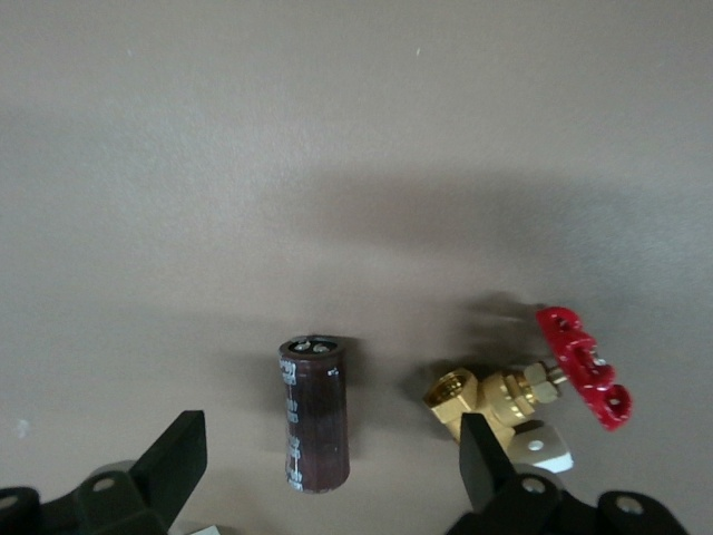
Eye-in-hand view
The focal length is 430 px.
1. Is the dark electrolytic capacitor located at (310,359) on the gripper's line, within 50 mm?
Yes.
2. Along the gripper's pointing direction, how far is the fingertip plane from the dark electrolytic capacitor? [millimeters] Number only.
15
